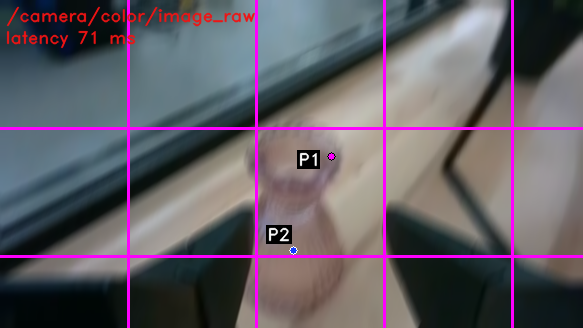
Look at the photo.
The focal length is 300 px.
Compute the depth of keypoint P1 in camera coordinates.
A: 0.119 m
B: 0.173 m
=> A
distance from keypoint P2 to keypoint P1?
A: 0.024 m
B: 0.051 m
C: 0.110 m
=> B
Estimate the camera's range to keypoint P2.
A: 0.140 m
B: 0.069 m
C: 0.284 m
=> A
